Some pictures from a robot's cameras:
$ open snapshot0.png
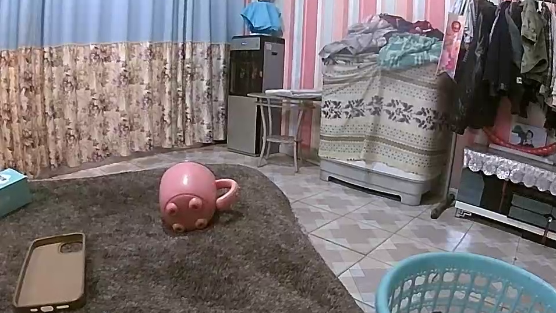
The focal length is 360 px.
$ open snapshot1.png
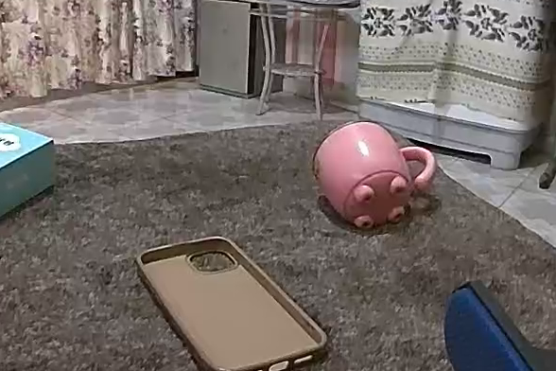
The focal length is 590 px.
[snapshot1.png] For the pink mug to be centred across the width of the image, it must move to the left.
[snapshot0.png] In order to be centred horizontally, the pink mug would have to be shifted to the right.
